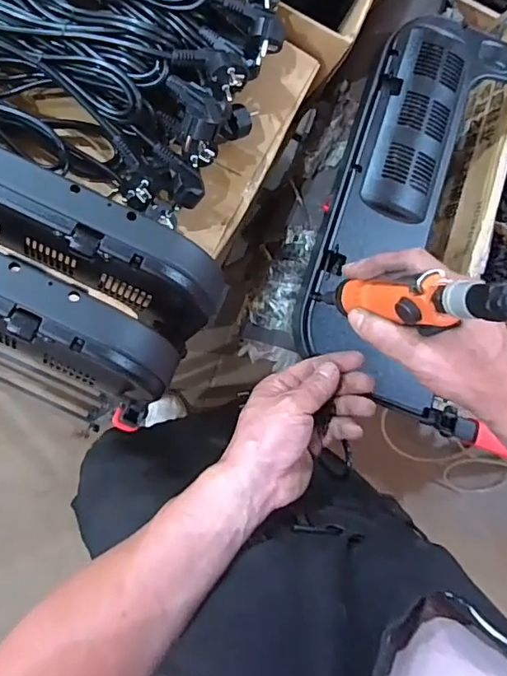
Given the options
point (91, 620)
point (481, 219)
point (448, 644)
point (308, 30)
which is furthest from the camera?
point (481, 219)

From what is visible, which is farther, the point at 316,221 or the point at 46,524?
the point at 46,524

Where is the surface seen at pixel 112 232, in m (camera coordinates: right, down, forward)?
(-0.113, -0.086, 0.380)

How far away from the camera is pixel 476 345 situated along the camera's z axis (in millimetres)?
398

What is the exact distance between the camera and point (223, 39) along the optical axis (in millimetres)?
454

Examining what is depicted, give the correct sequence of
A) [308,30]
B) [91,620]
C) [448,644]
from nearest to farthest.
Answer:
1. [448,644]
2. [91,620]
3. [308,30]

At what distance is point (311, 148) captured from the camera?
0.636m

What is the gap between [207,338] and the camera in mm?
1392

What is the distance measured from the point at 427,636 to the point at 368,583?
0.050 meters

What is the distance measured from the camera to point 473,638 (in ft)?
1.113

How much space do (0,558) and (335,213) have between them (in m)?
1.268

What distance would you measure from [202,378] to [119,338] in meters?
1.017

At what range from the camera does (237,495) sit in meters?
0.448

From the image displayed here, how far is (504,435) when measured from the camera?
42.1cm

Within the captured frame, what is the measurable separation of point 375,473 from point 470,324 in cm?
131.4

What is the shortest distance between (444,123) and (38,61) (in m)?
0.474

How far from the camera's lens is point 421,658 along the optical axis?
0.323 m

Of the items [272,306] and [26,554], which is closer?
[272,306]

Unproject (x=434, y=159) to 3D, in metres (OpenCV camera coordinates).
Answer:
(0.215, -0.220, 0.600)

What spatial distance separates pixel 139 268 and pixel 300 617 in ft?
0.835

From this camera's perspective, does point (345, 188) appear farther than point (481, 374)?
Yes

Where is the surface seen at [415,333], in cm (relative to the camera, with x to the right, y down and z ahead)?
(12.2, -1.0, 41.2)

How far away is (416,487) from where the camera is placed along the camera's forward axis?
63.95 inches
